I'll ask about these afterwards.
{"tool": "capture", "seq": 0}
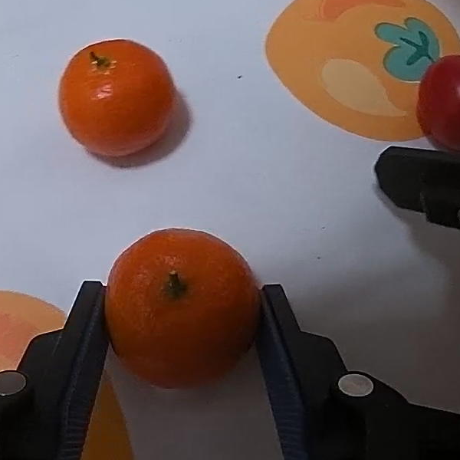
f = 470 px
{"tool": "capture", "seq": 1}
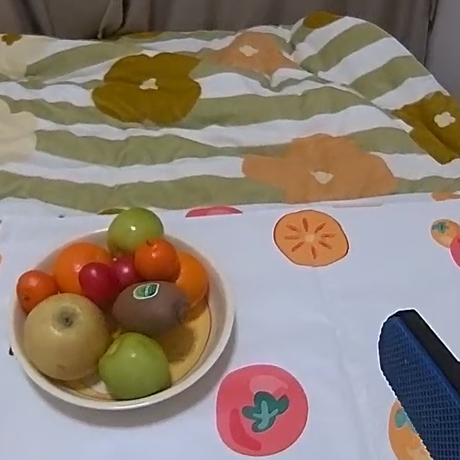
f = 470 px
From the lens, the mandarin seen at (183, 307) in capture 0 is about 10cm away.
